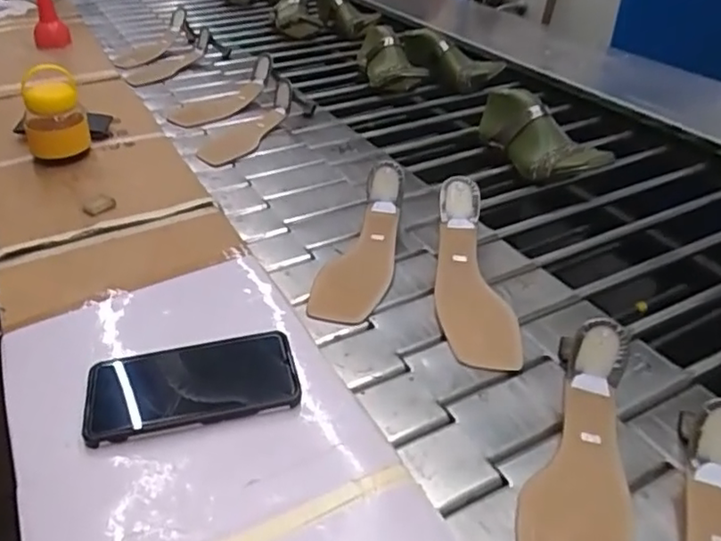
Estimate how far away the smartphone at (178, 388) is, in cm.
48.8
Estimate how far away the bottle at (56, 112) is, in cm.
81.7
